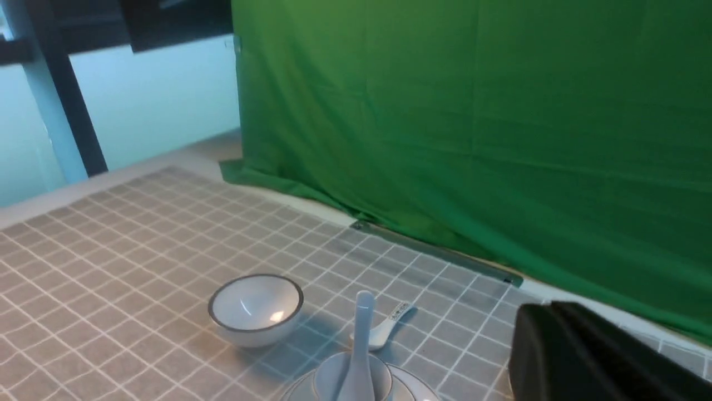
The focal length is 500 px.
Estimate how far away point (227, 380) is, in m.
0.57
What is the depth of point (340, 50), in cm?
82.8
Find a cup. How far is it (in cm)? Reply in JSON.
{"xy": [330, 375], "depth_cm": 48.2}
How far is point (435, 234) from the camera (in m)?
0.83
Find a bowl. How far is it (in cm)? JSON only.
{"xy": [256, 302], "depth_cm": 64.9}
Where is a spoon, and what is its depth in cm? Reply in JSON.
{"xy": [357, 379], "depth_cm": 46.9}
